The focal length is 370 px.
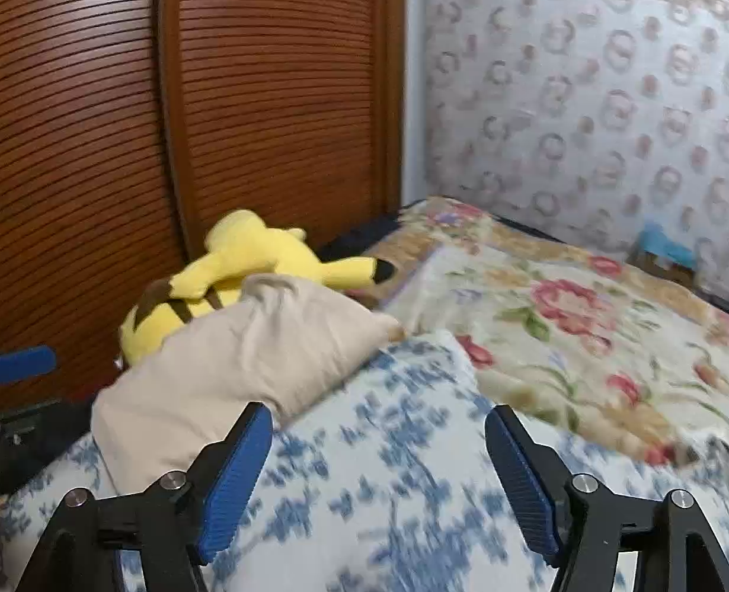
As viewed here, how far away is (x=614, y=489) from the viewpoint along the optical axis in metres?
0.194

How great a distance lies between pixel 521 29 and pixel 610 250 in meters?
1.232

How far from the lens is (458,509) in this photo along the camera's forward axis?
20.6 cm

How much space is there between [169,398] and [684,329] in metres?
1.194

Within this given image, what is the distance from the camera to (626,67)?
3.683 feet

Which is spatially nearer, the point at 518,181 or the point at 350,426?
the point at 350,426

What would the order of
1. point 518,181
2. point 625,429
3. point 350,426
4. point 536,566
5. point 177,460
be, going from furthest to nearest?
point 518,181 → point 625,429 → point 350,426 → point 177,460 → point 536,566

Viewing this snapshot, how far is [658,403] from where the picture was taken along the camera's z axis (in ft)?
1.822

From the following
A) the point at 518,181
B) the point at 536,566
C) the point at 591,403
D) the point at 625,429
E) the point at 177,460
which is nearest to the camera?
the point at 536,566

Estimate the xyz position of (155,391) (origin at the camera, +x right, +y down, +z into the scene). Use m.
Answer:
(-0.172, 0.076, 0.258)

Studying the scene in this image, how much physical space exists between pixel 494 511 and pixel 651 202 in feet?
6.001

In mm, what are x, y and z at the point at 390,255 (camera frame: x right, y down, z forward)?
(72, -110, 996)

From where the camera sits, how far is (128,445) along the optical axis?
0.694ft

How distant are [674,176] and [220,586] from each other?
79.44 inches

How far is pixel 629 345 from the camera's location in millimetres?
722

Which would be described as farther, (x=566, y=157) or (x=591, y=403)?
(x=566, y=157)

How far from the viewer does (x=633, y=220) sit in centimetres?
143.3

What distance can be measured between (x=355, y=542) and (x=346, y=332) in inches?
6.51

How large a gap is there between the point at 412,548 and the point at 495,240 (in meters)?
1.116

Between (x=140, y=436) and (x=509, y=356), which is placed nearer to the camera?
(x=140, y=436)

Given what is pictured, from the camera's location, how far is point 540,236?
1209 mm

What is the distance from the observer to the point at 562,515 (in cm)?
6.1

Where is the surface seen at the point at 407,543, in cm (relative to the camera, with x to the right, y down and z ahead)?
(2.6, 15.4, 18.9)
